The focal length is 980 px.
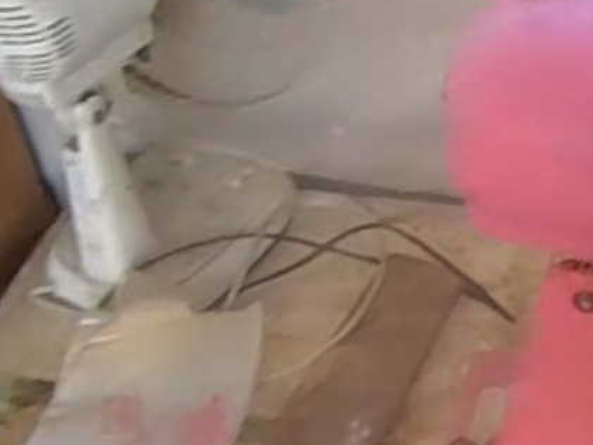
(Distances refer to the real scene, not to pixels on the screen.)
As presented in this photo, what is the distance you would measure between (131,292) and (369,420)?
0.23m

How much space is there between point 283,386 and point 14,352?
25.2 cm

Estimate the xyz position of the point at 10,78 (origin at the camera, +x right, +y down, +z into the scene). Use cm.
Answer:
(-21.1, -10.8, 72.7)

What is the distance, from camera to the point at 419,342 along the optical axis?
2.643 feet

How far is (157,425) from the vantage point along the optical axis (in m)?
0.78

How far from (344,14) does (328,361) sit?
0.999 ft

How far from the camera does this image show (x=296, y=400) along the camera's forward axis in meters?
0.79

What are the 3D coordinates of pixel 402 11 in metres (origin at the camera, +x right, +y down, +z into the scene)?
(0.093, -0.185, 0.846)

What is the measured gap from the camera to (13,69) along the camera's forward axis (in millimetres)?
717

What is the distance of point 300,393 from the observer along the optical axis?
0.79 m

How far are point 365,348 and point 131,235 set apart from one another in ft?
0.75

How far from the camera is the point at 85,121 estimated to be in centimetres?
79.6

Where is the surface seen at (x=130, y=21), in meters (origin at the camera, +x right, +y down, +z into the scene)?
(-0.127, -0.155, 0.751)

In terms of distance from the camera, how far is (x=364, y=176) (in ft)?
3.09

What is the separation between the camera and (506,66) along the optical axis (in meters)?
0.40

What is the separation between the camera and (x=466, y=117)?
1.361ft

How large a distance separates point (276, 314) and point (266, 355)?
3.9 centimetres
